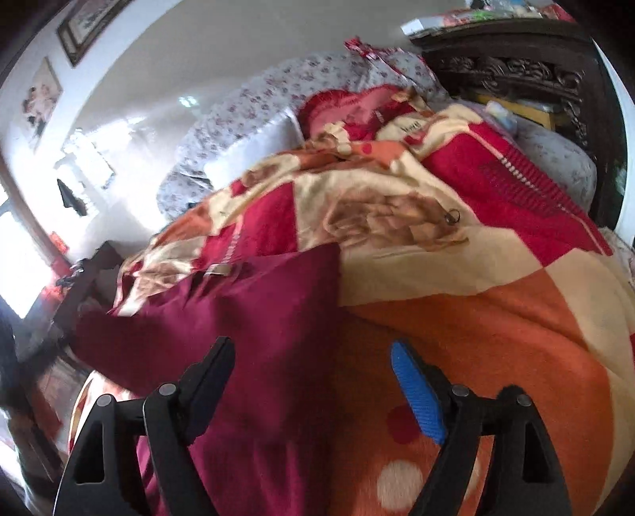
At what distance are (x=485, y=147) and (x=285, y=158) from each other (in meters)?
0.402

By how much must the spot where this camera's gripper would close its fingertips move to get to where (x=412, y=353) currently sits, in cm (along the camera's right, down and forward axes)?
(4.1, -0.2, -3.5)

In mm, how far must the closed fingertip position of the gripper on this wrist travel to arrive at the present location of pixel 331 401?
70

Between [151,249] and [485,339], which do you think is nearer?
[485,339]

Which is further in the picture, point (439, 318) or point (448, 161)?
point (448, 161)

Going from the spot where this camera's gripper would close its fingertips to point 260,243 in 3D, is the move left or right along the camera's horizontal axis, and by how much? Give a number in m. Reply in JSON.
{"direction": "left", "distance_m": 0.079}

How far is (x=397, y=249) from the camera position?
0.242m

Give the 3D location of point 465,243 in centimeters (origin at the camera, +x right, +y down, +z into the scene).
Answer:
(16.4, -3.3, 22.4)

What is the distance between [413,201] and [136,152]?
5.117ft

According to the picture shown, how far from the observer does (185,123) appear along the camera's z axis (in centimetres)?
99.1

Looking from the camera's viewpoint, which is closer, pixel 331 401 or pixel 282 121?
pixel 331 401

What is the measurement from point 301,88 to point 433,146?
24.36 inches

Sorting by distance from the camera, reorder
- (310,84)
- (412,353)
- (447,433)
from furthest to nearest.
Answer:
1. (310,84)
2. (412,353)
3. (447,433)

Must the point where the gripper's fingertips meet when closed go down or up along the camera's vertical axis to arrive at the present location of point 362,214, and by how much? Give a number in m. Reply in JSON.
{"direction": "up", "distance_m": 0.119}

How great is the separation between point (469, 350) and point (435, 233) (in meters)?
0.150

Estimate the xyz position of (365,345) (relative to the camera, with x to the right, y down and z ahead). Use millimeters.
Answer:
(42, 59, 189)

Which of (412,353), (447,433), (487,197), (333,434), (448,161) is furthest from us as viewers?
(448,161)

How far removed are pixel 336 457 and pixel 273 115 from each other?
0.947m

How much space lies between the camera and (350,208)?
341mm

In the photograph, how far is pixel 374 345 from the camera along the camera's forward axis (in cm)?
18.8

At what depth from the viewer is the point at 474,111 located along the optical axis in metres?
0.298

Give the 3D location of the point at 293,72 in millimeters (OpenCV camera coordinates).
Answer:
(-72, -737, 664)

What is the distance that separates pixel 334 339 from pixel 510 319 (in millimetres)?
151

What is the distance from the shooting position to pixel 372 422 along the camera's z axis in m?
0.150

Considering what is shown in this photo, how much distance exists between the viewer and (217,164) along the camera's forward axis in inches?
31.88

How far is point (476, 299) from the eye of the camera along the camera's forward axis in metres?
0.178

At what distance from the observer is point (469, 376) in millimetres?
143
